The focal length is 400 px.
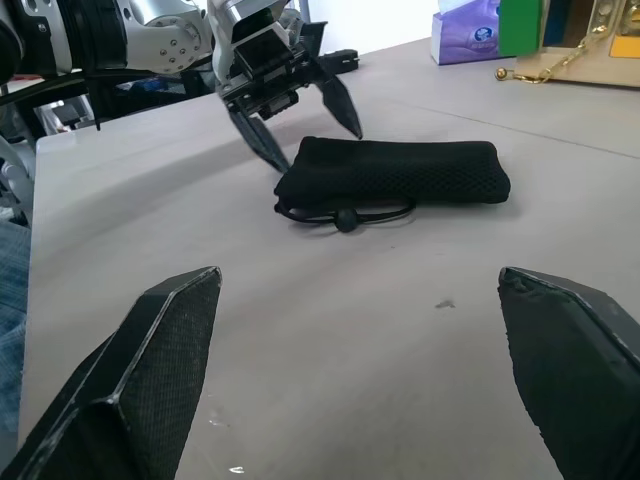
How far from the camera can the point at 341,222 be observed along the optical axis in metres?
0.25

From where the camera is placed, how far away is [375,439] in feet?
0.43

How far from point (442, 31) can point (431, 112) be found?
0.22 m

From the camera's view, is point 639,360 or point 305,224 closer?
point 639,360

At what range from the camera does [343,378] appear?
0.15 metres

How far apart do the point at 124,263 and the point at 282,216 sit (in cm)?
11.0

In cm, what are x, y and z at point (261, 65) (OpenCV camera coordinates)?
(-4.1, -13.0, 29.3)

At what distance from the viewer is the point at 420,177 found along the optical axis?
245mm

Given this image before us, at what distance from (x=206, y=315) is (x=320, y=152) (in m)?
0.21

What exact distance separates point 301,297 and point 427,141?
217 millimetres

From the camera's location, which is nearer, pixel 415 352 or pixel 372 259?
pixel 415 352

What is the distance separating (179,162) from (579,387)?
409mm

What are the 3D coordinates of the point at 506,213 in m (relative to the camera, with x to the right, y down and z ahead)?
(0.118, -0.016, 0.242)

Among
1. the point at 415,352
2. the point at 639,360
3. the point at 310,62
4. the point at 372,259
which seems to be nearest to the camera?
the point at 639,360

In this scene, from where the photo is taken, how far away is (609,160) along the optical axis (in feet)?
0.90

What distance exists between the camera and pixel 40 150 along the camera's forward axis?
54.9 centimetres

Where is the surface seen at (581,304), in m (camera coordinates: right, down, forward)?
(0.048, 0.012, 0.070)

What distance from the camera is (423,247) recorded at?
0.22 meters

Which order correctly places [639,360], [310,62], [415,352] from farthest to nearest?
[310,62], [415,352], [639,360]

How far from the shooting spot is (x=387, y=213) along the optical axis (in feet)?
0.83

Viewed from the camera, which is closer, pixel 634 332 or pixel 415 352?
pixel 634 332

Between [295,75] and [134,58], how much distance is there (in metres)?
0.13

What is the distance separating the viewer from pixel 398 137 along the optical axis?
1.192ft
